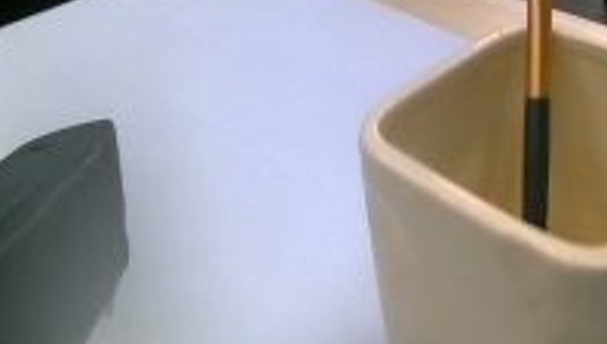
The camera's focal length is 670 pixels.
**How far does the camera sit from the upright gold-and-black brush near <538, 84>?
[1] 19.2 cm
[2] 13.0 cm
[3] 8.8 cm
[4] 28.4 cm**
1

**Is it more than 33 cm from the camera to the spot at pixel <510, 191>?
[1] No
[2] Yes**
1

**distance the spot at pixel <311, 32> and the upright gold-and-black brush near <538, 84>
[1] 55.9 cm
[2] 27.5 cm**
2

**Tell me the distance from the viewpoint to the spot at pixel <541, 118>.
[1] 10.7 cm
[2] 6.0 cm
[3] 19.3 cm
[4] 34.7 cm**
3

